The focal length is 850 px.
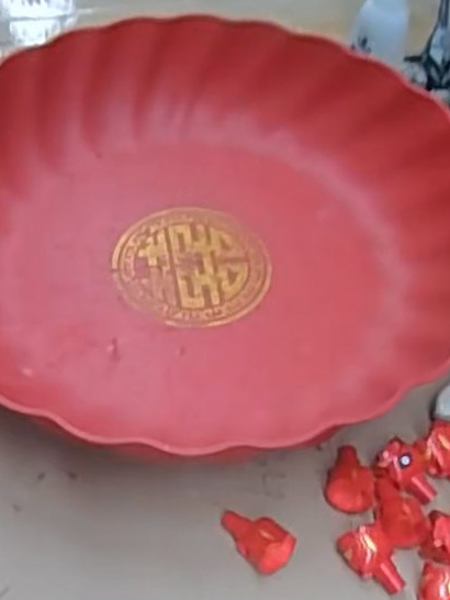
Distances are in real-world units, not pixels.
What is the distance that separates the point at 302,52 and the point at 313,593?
25.7 cm

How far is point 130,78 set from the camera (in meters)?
0.433

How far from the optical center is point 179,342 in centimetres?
35.9

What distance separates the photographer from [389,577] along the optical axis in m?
0.301

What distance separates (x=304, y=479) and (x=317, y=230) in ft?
0.432

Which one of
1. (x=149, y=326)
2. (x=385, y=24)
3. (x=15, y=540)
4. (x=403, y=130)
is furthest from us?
(x=385, y=24)

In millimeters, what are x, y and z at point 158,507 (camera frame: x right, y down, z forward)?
(-25, 78, 316)

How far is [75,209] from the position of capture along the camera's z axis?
41.0cm

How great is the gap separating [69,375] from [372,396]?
0.124 m

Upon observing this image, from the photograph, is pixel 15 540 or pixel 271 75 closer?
pixel 15 540

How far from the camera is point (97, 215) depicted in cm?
40.6

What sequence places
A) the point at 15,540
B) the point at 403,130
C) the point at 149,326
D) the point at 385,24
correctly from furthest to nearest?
the point at 385,24 > the point at 403,130 > the point at 149,326 > the point at 15,540

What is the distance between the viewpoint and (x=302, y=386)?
1.161ft

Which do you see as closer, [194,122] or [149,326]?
[149,326]

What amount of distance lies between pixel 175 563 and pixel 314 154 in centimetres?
22.1

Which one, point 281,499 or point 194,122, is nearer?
point 281,499

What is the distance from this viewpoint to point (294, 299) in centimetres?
38.4

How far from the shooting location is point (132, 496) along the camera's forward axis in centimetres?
31.6

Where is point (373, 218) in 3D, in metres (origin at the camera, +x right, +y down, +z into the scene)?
(0.070, -0.039, 0.410)

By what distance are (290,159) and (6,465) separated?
0.213 metres

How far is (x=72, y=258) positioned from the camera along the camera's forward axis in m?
0.385

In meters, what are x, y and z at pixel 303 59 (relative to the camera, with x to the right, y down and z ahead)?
(0.038, -0.118, 0.424)

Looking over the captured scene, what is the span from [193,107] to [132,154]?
40mm
